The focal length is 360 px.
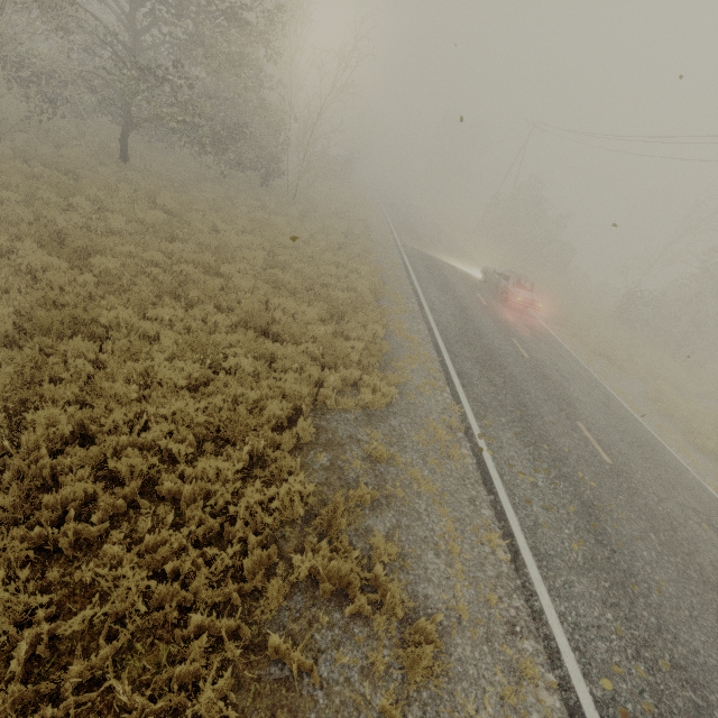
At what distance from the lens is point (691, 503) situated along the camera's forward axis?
866 cm

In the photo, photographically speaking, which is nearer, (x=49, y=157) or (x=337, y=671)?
(x=337, y=671)

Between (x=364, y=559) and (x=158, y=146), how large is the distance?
27.5m

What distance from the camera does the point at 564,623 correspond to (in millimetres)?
5016

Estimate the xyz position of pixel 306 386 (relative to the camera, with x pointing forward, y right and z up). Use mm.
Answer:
(7090, -1030, -543)

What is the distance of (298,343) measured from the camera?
885cm

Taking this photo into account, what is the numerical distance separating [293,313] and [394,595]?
24.7 feet

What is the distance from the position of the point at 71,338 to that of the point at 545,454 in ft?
33.0

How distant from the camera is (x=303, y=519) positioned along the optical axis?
206 inches

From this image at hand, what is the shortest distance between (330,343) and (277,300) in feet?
7.99

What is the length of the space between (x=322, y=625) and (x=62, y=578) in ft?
9.39

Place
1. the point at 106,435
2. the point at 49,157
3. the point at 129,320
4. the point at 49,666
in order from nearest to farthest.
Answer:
the point at 49,666, the point at 106,435, the point at 129,320, the point at 49,157

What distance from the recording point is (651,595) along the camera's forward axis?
19.1 feet

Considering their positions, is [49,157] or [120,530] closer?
[120,530]

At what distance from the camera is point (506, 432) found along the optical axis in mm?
8539

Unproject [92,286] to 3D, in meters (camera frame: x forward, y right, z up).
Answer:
(7.83, -5.81, 1.58)

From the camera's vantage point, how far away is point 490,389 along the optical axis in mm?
10094

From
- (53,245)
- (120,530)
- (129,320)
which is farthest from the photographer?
(53,245)

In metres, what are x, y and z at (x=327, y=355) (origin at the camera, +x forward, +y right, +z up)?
(8.41, -0.75, 0.09)

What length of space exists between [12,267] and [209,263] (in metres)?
4.14

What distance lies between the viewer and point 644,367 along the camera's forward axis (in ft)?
59.7

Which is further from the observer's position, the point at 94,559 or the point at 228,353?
the point at 228,353
